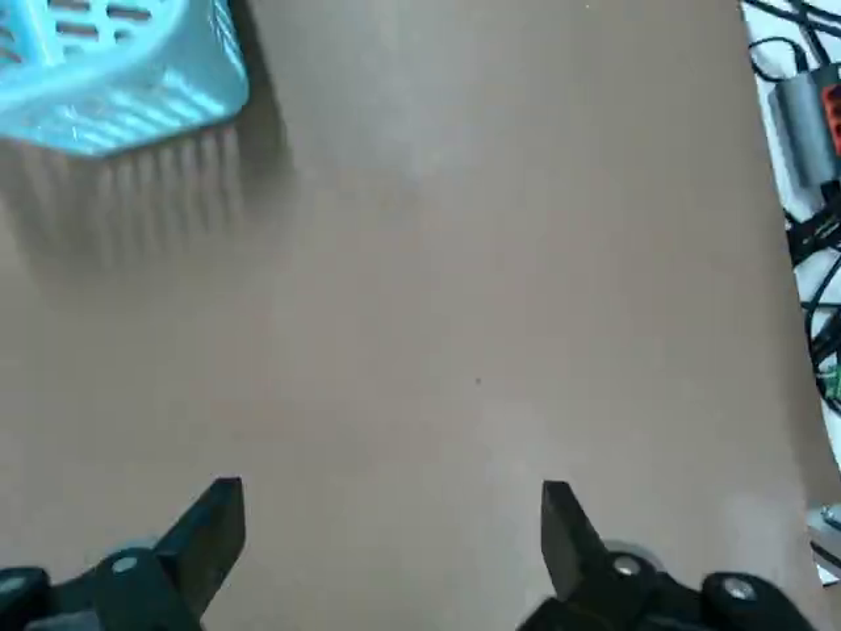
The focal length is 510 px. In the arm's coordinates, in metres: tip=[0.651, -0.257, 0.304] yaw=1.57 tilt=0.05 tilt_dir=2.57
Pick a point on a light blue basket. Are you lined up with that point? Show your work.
Light blue basket: pixel (103, 78)
Going straight down, the gripper lands at: (409, 352)
Offset right in the picture ≈ -0.155 m
Offset up in the picture ≈ 0.169 m
Picture right, in the arm's axes = (cos(yaw), sin(yaw)) = (cos(1.57), sin(1.57)) = (0.001, 1.000)
Picture up, in the arm's axes = (-sin(yaw), cos(yaw)) = (-1.000, 0.001)
Move = offset right · picture right + offset up · picture up = -0.155 · (0.001, 1.000) + 0.169 · (-1.000, 0.001) = (-0.169, -0.155) m
Target = tip + move = (0.651, -0.257) + (-0.169, -0.155) = (0.482, -0.412) m
Length of the move = √((-0.169)² + (-0.155)²) = 0.229 m
Lined up (within 0.02 m)? 0.229 ≥ 0.02, so no
